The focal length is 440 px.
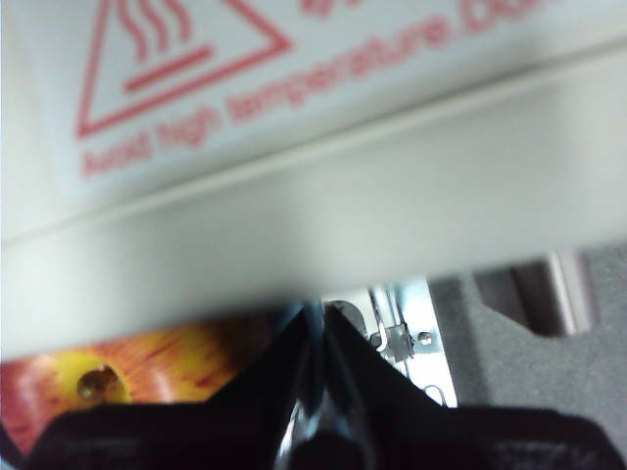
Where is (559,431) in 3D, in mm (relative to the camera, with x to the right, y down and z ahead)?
(29, 24, 55)

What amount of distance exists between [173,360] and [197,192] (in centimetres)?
7.3

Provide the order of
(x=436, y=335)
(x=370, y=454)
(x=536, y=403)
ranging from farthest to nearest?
(x=536, y=403), (x=436, y=335), (x=370, y=454)

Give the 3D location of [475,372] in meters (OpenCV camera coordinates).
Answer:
(0.080, 0.073, 0.232)

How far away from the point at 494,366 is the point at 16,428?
0.204m

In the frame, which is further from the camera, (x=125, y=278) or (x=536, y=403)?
(x=536, y=403)

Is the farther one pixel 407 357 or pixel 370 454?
pixel 407 357

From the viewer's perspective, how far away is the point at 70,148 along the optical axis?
0.048 metres

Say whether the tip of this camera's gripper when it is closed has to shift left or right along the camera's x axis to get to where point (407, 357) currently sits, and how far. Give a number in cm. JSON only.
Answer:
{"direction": "right", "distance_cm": 3.8}

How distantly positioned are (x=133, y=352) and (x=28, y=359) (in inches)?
1.09

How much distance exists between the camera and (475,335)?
23.0cm

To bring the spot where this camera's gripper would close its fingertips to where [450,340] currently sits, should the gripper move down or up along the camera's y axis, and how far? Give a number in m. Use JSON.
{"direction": "down", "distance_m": 0.031}

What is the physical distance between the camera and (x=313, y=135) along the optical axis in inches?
1.66

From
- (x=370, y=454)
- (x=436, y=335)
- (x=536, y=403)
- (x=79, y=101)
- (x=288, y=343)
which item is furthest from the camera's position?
(x=536, y=403)

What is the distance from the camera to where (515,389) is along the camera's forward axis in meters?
0.226

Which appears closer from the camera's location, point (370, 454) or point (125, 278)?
point (125, 278)

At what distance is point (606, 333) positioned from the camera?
21.0 centimetres

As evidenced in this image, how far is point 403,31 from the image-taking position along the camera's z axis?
0.039m

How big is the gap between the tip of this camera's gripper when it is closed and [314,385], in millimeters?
23

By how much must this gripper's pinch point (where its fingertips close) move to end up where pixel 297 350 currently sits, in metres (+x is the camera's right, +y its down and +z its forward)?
(-0.005, 0.000, -0.034)

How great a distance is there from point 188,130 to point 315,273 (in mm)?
20

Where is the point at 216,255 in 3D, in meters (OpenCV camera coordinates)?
(-0.011, 0.002, 0.047)

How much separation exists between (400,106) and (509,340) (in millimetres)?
215

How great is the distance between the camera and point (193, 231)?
47mm

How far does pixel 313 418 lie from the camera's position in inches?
4.52

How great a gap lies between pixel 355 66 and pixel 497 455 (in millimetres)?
47

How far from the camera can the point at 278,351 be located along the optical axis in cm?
10.0
